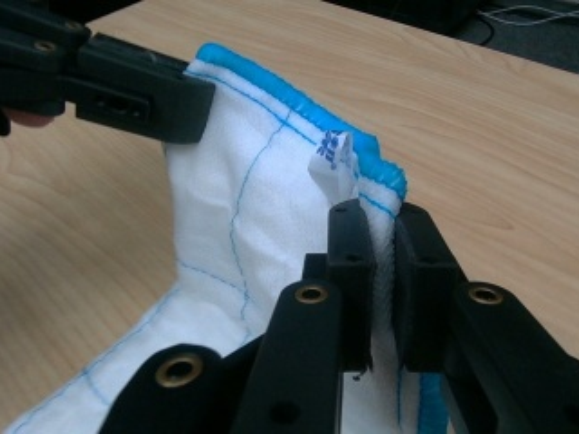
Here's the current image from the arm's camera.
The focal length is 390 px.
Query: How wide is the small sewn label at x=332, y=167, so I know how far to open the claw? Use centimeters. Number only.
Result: 1
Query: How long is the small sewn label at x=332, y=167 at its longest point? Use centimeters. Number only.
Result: 2
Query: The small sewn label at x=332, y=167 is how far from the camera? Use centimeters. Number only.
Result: 10
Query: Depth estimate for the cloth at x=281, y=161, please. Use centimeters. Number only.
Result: 11
